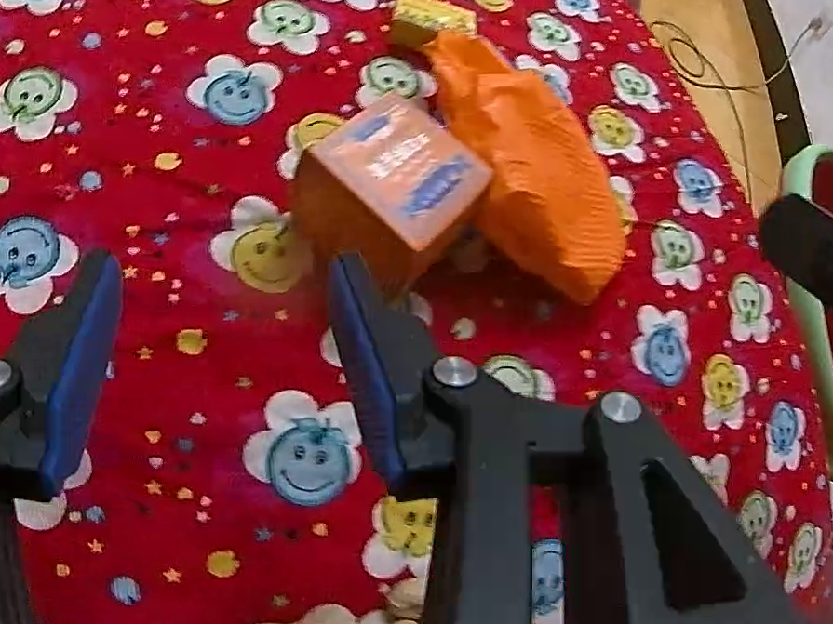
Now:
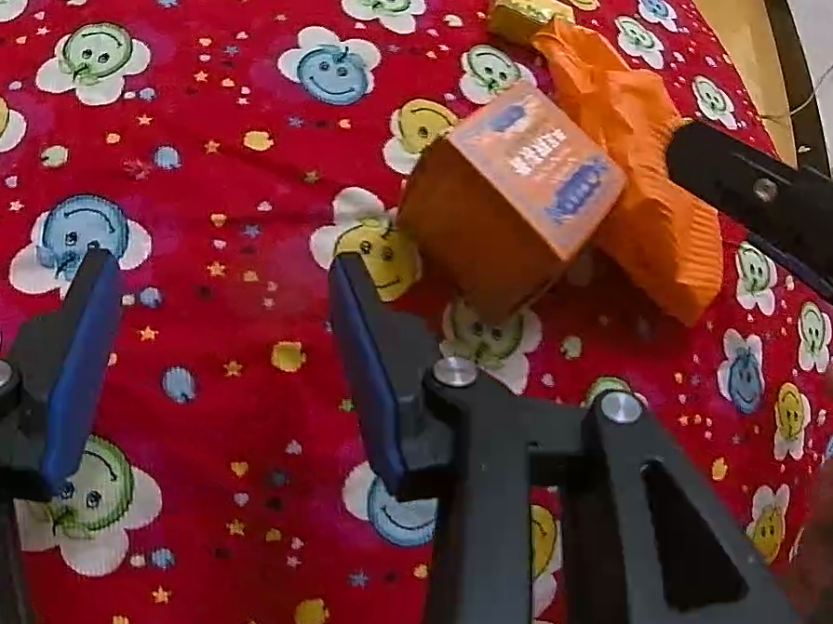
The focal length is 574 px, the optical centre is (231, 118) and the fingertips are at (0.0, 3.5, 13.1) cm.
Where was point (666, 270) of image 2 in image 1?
[547, 254]
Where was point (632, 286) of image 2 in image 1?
[521, 270]
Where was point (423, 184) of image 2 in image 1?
[302, 191]
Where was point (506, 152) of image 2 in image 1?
[366, 159]
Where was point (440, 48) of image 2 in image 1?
[340, 64]
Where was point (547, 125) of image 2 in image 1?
[411, 130]
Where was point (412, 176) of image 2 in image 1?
[294, 184]
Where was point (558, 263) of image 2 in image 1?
[417, 254]
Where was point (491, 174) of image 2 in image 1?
[350, 179]
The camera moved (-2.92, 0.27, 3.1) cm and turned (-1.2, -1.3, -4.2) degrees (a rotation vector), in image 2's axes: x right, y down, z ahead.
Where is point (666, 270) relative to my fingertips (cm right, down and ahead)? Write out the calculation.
In image 1: (547, 254)
Lens distortion: too large to triangulate
Estimated depth ≈ 13.7 cm
Right of the camera ≈ 13.7 cm
Down from the camera ≈ 4.8 cm
From the fingertips = (right, down, depth) - fingertips = (13.7, 4.8, 13.7) - (0.0, 3.5, 13.1) = (13.7, 1.3, 0.6) cm
Between the fingers? no
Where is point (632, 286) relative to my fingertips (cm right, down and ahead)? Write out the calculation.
In image 1: (521, 270)
Lens distortion: too large to triangulate
Estimated depth ≈ 16.7 cm
Right of the camera ≈ 14.8 cm
Down from the camera ≈ 6.2 cm
From the fingertips = (right, down, depth) - fingertips = (14.8, 6.2, 16.7) - (0.0, 3.5, 13.1) = (14.8, 2.7, 3.6) cm
Between the fingers? no
